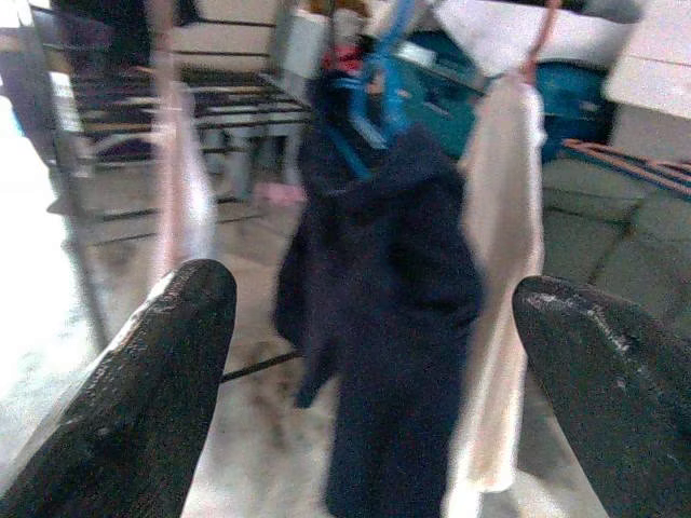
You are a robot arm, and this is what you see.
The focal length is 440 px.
Camera-to-spot at pixel (x=596, y=423) range, in inches? A rough figure will do.
The spot at pixel (x=596, y=423) sits about 3 inches away.
Camera-to-spot at pixel (x=582, y=209) range, in inches? A rough figure will do.
The spot at pixel (x=582, y=209) sits about 34 inches away.
Camera-to-spot at pixel (x=563, y=78) range, in inches? A rough figure will do.
The spot at pixel (x=563, y=78) sits about 35 inches away.
Camera-to-spot at pixel (x=654, y=133) range, in inches? A rough figure will do.
The spot at pixel (x=654, y=133) sits about 35 inches away.
Camera-to-spot at pixel (x=514, y=295) range, in inches? A rough figure will do.
The spot at pixel (x=514, y=295) sits about 4 inches away.
Camera-to-spot at pixel (x=226, y=280) range, in inches? A rough figure will do.
The spot at pixel (x=226, y=280) sits about 4 inches away.
